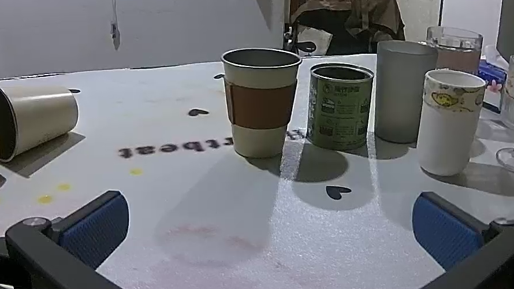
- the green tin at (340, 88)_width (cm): 6.8
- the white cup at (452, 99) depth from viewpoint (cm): 38.4
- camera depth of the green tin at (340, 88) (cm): 45.7
